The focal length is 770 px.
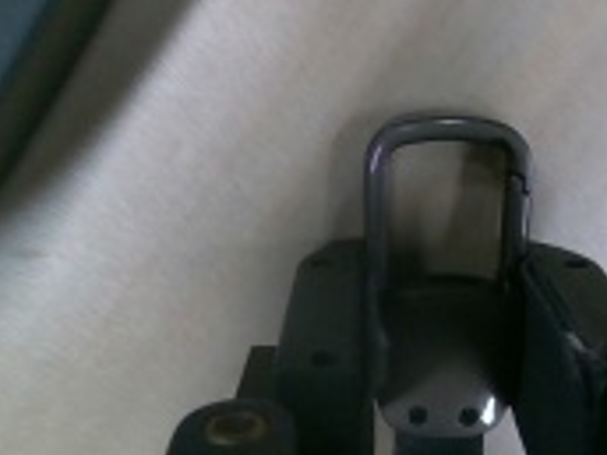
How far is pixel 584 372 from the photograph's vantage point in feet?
0.23

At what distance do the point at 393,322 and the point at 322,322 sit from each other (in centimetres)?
1.2

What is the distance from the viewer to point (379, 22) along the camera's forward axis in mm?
95

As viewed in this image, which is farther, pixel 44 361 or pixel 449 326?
pixel 44 361

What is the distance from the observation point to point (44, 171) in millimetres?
101

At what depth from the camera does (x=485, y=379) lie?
0.09 m

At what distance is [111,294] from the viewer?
106 millimetres

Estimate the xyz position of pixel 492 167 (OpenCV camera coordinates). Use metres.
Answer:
(0.025, -0.008, 0.101)

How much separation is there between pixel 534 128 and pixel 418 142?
0.02 meters

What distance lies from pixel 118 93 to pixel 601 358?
65 millimetres

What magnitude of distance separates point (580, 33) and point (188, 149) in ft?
0.17

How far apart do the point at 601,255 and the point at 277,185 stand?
4.6cm

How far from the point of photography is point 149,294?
0.349 ft

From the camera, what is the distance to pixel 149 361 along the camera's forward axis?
0.11 m

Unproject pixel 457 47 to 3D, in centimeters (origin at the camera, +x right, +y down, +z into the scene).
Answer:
(2.0, -2.3, 9.6)

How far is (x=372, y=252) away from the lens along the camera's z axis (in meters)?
0.09

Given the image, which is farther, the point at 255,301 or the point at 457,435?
the point at 255,301

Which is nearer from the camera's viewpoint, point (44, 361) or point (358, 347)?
point (358, 347)

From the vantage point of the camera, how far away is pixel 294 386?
71 millimetres

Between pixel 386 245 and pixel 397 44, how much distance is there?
2.6cm

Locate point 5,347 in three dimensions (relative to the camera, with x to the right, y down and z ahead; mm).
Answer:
(-41, 17, 109)
